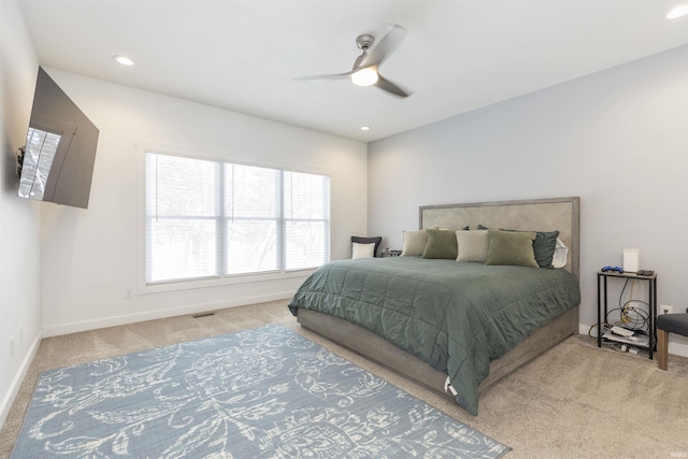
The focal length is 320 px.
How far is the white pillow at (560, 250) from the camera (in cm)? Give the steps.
Edge pixels: (559, 238), (554, 268)
Physical size ≈ 32.1 cm
Apparent size = √((559 − 554)² + (268 − 238)²) = 30 px
Distance from the camera = focal length × physical size ÷ apparent size = 320 × 32.1 ÷ 30 = 342.4 cm
